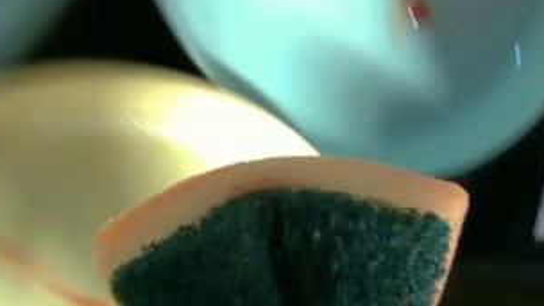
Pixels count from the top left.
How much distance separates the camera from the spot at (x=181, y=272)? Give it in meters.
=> It's about 0.079 m away.
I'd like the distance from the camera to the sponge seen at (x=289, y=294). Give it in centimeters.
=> Roughly 7.5 cm from the viewpoint.
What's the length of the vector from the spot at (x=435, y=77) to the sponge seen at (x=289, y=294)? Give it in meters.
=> approx 0.176 m
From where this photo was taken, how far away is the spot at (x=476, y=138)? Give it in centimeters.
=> About 21.7 cm from the camera.
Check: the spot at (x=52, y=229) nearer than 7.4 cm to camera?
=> no
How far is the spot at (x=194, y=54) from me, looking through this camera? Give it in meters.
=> Looks like 0.168 m.
